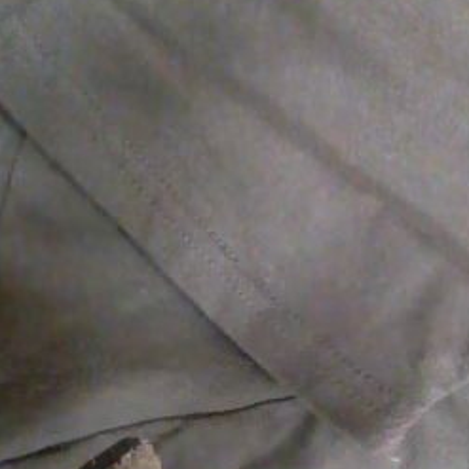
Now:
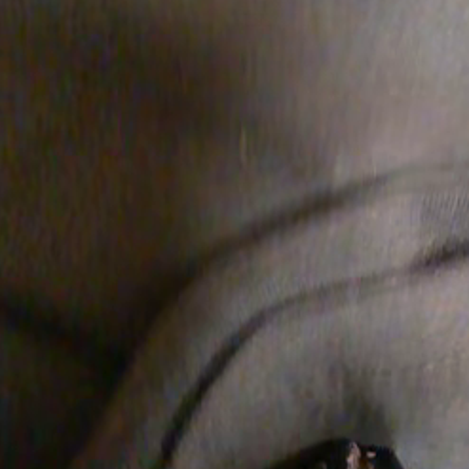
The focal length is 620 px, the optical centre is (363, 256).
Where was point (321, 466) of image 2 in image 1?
on the gripper
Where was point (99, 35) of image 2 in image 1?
out of view
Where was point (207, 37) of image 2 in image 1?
out of view
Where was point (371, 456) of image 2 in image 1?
on the gripper
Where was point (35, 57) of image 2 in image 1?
out of view
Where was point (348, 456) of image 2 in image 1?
on the gripper
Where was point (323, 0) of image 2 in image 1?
out of view
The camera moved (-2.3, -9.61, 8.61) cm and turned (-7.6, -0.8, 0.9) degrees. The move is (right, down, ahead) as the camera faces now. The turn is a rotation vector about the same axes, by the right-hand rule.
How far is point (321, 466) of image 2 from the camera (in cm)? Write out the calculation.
Same point in image 1: it moves with the camera, so can't triangulate
Estimated depth ≈ 8.2 cm
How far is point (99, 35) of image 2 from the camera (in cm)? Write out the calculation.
Same point in image 1: out of view, so can't triangulate
Estimated depth ≈ 7.6 cm
